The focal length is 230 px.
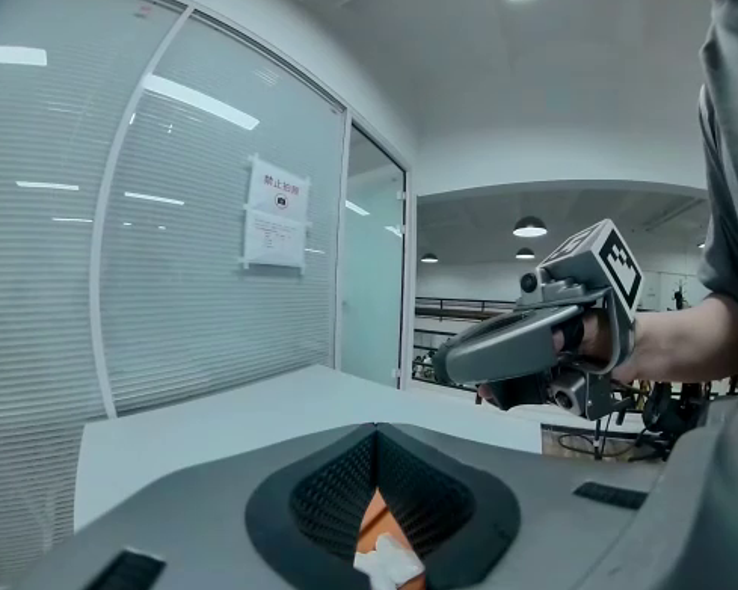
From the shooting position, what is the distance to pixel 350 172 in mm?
1447

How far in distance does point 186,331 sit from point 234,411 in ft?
1.088

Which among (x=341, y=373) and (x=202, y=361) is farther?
(x=341, y=373)

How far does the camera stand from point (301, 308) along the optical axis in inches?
43.92

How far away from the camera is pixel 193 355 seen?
70.2cm

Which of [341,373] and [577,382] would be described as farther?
[341,373]

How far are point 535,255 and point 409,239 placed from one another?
424.0cm

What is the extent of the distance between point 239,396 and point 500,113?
291.8 cm

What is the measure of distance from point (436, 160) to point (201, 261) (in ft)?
7.270

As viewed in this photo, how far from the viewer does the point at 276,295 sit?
1.004m

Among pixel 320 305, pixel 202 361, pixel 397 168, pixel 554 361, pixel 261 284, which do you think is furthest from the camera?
pixel 397 168

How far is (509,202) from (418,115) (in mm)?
2716

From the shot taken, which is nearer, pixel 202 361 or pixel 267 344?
pixel 202 361

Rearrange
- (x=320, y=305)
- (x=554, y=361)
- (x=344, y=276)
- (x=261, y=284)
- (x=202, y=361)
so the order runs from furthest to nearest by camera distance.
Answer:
1. (x=344, y=276)
2. (x=320, y=305)
3. (x=261, y=284)
4. (x=202, y=361)
5. (x=554, y=361)

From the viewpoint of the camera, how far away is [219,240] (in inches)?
30.72

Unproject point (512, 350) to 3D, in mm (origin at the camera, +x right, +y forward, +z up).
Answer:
(87, 122, -34)

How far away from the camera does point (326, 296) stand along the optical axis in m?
1.261

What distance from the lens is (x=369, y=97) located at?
1466 millimetres

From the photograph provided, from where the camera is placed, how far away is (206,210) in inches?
28.63

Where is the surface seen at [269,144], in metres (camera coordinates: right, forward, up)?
(-0.461, 0.908, 0.699)

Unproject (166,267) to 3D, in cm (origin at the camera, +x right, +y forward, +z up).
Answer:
(-68.2, 62.8, 9.8)

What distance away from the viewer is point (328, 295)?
1272 millimetres

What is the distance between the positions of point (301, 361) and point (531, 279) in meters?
1.115
